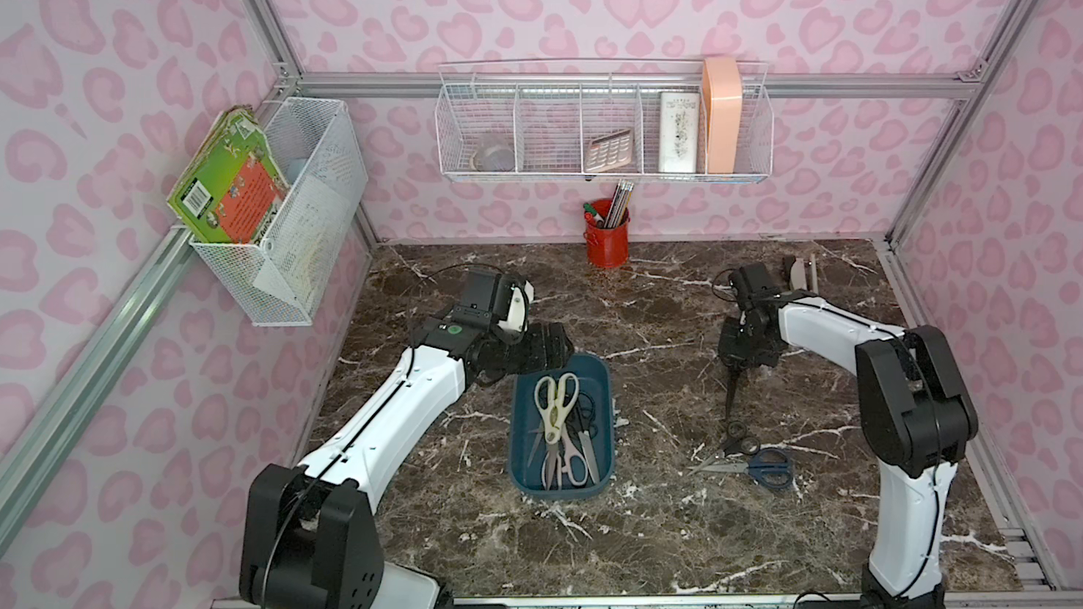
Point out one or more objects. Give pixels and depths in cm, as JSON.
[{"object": "pink box on shelf", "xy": [723, 90], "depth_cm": 82.6}, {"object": "white card pack", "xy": [679, 112], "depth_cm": 93.4}, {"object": "red pen cup", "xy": [605, 248], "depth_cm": 117.4}, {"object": "pens in cup", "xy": [621, 201], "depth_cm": 113.9}, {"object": "small pink calculator", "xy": [608, 152], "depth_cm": 96.1}, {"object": "blue handled scissors", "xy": [738, 453], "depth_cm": 91.8}]
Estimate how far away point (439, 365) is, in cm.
57.0
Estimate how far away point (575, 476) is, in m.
0.884
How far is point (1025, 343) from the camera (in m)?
0.915
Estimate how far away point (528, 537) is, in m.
0.837
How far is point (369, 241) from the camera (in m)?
1.245
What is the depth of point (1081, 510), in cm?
80.4
